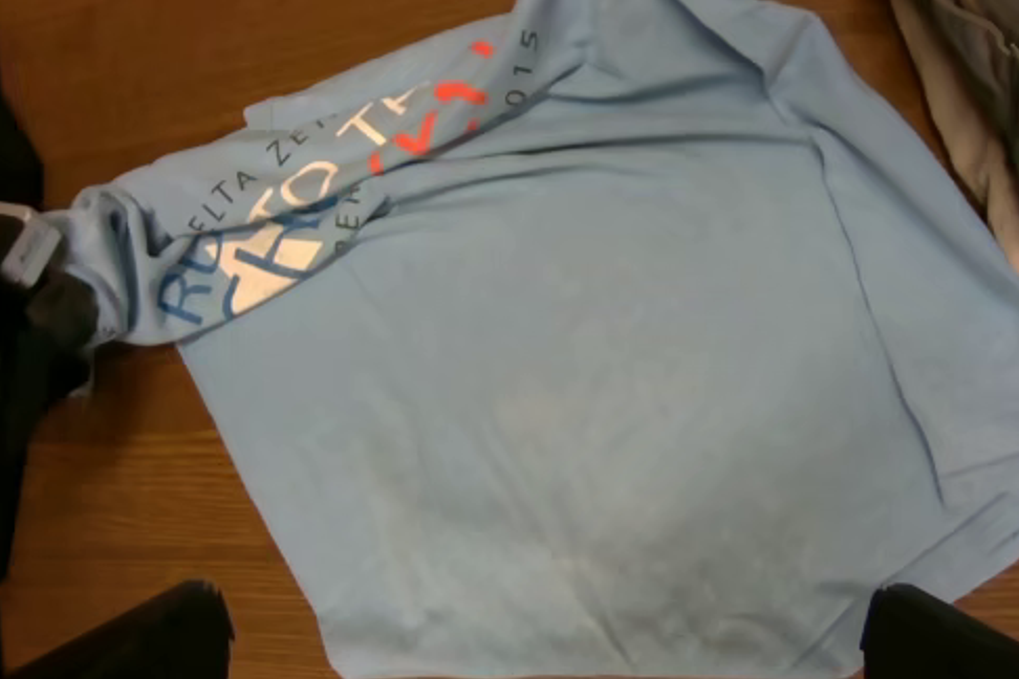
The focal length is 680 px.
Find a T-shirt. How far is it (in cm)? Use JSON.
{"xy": [651, 386], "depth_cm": 37.6}
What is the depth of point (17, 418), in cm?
35.5
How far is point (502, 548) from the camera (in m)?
0.384
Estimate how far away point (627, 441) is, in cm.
37.6
